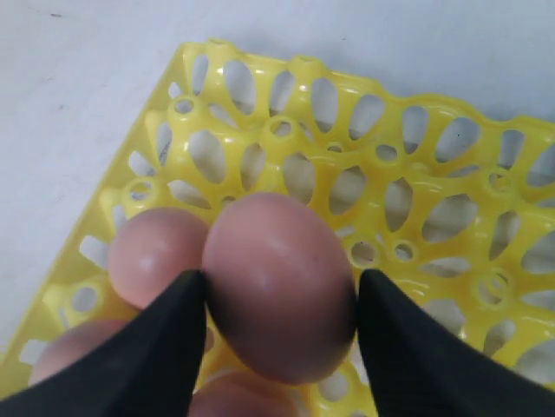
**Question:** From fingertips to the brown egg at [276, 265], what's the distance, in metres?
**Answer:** Distance is 0.017 metres.

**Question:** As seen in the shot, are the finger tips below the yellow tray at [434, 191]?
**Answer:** Yes.

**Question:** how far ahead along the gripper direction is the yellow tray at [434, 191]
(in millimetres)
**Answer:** The yellow tray at [434, 191]: 83 millimetres.

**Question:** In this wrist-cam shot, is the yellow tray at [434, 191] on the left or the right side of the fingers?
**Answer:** Right!

